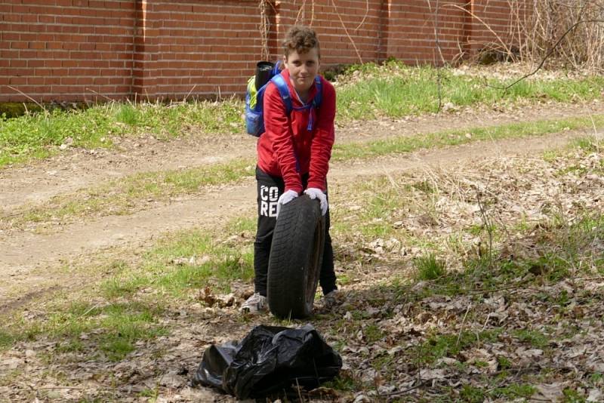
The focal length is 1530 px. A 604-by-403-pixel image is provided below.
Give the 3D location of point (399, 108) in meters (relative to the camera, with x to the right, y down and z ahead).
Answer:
(1.53, -1.46, 24.05)

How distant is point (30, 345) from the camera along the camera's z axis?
30.5ft

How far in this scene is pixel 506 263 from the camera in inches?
415

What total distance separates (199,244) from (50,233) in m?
1.64

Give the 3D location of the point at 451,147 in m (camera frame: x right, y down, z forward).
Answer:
(1.97, -0.71, 20.14)

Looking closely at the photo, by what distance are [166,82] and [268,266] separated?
44.4 feet

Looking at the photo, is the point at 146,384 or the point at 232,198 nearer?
the point at 146,384

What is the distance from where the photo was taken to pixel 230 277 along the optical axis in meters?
11.6

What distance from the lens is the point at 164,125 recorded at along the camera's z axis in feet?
68.1

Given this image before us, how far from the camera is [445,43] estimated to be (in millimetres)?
30797

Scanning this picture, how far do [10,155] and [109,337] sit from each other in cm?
892

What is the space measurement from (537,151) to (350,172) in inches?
103

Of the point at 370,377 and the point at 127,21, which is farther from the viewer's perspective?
the point at 127,21

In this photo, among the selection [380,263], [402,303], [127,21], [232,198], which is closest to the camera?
[402,303]

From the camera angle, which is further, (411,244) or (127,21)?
(127,21)

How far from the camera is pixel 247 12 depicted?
80.4 feet

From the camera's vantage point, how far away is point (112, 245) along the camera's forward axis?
13.3m

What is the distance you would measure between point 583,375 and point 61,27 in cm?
1439

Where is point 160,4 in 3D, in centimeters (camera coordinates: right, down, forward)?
(-206, -287, 2235)

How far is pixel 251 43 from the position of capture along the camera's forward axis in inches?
973

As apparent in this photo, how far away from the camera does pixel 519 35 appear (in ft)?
97.8

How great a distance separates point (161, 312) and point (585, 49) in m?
21.3

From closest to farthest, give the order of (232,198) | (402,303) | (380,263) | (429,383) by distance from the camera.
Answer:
(429,383) < (402,303) < (380,263) < (232,198)
